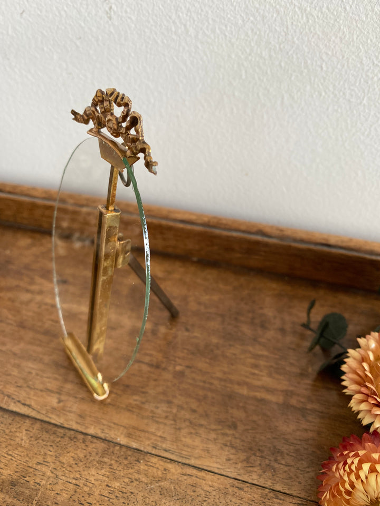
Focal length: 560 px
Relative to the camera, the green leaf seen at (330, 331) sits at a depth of 243 mm.
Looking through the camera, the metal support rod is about 238 mm away.
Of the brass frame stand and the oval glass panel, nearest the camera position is the brass frame stand.
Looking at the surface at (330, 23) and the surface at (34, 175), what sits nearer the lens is the surface at (330, 23).
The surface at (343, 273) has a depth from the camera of 275 mm.
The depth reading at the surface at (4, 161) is 296 mm.
